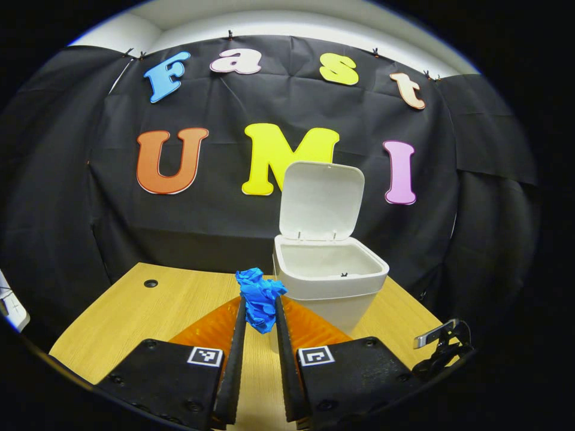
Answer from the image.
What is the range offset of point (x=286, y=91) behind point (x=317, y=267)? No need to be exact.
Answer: about 12 centimetres
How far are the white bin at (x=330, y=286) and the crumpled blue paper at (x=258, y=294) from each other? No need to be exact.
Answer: about 16 centimetres
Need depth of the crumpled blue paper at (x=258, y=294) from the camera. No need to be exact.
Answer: about 14 centimetres
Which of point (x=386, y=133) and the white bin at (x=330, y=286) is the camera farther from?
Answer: point (x=386, y=133)
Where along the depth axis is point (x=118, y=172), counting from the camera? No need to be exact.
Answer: about 49 centimetres
